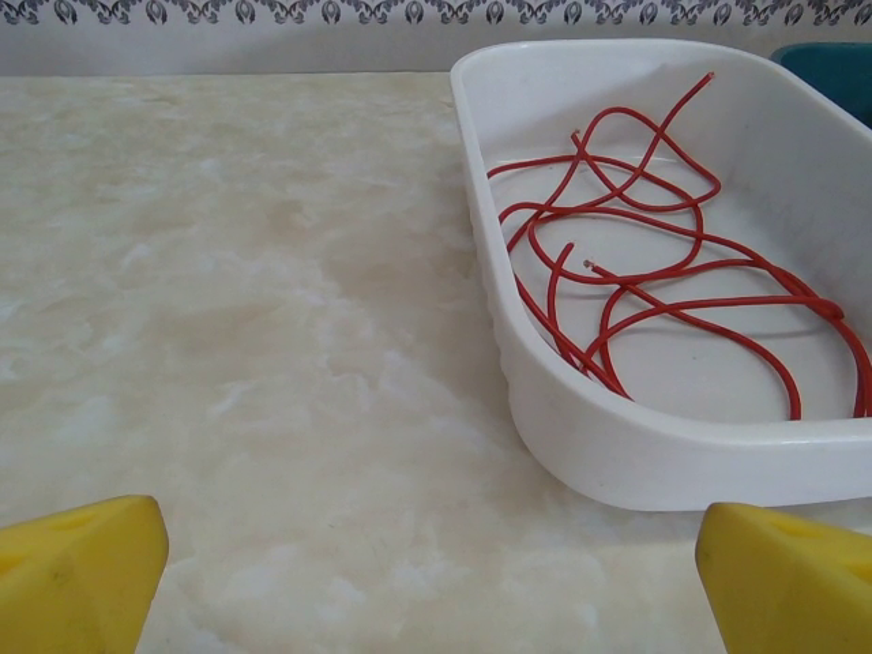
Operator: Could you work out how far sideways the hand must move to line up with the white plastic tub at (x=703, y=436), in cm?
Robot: From here, 6.1 centimetres to the right.
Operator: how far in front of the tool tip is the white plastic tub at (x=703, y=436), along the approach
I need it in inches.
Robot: Close to 1.1 inches.
